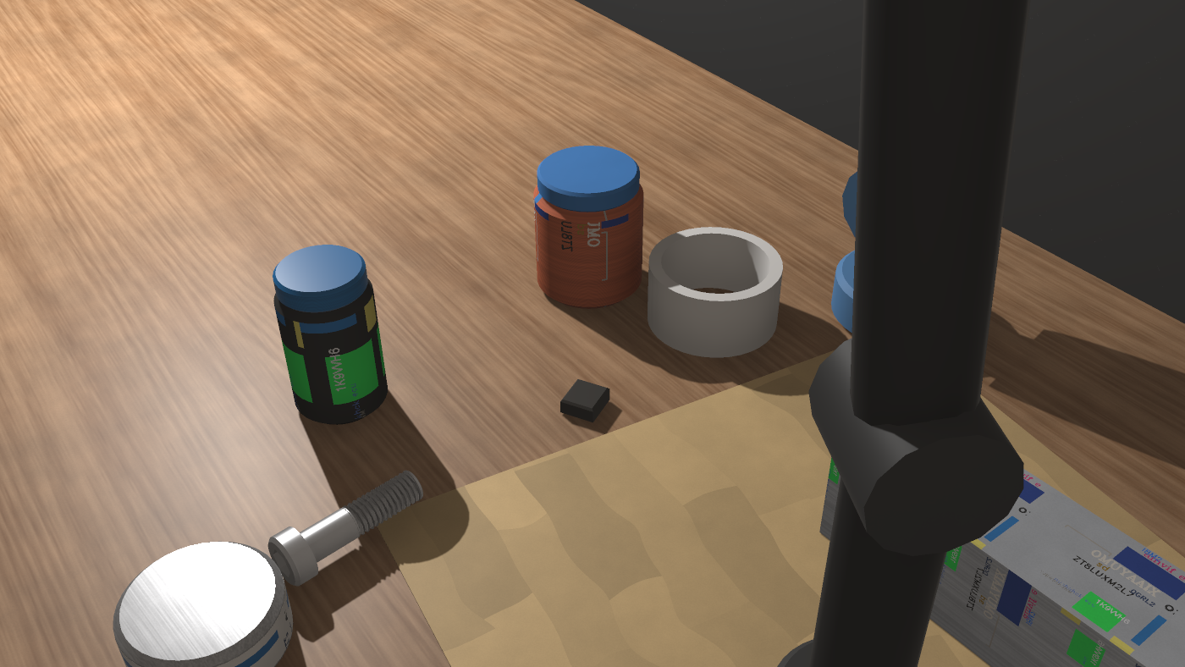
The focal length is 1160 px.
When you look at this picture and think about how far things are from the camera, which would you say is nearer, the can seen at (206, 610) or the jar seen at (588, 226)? the can
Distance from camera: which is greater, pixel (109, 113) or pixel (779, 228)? pixel (109, 113)
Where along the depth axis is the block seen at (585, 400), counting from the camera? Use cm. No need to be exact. 75 centimeters
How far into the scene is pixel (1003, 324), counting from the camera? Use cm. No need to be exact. 83 centimeters
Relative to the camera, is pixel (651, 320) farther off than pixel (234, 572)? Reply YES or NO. YES
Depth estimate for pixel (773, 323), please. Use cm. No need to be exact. 81 centimeters
